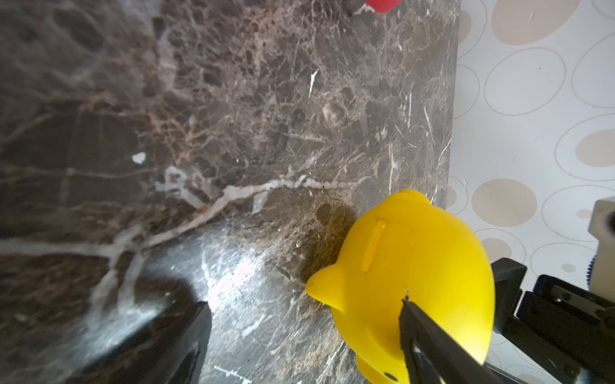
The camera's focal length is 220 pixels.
Q: How far from the camera would you say point (266, 154) is? [centimetres] Reply in plain English.
A: Its depth is about 11.7 cm.
Q: How far from the camera would you say point (392, 56) is? [centimetres] Reply in plain English.
A: Its depth is about 20.9 cm.
Q: How far from the camera would you say point (292, 108) is? [centimetres] Reply in plain English.
A: Its depth is about 12.6 cm.
Q: How far from the camera would you say point (504, 121) is? [centimetres] Reply in plain English.
A: Its depth is about 42.5 cm.
Q: How far from the camera would you say point (439, 139) is? [centimetres] Reply in plain English.
A: Its depth is about 37.3 cm.
Q: How far from the camera would you say point (380, 28) is? [centimetres] Reply in plain English.
A: Its depth is about 18.6 cm.
Q: Can you measure point (392, 56) to point (439, 139)? [centimetres] Reply in plain English.
A: Just about 22.4 cm.
Q: distance from camera to point (154, 134)? [centimetres] Reply in plain English.
A: Somewhere near 8.0 cm.
